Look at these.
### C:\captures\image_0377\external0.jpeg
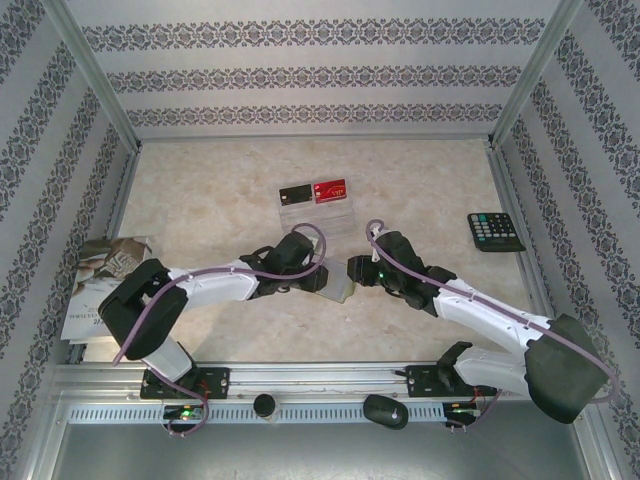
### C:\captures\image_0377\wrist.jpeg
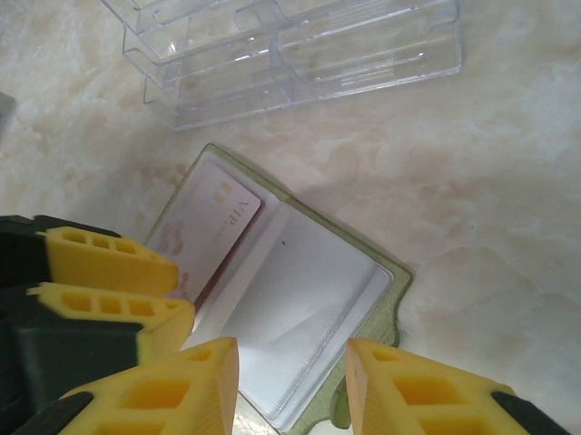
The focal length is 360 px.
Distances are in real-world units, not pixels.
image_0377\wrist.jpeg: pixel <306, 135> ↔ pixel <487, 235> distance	114 mm
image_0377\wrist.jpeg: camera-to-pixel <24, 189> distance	344 mm
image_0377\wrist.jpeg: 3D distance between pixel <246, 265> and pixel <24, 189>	278 mm
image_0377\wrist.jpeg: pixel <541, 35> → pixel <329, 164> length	120 mm
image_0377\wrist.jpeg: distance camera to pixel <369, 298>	173 mm
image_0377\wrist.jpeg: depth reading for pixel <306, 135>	218 mm
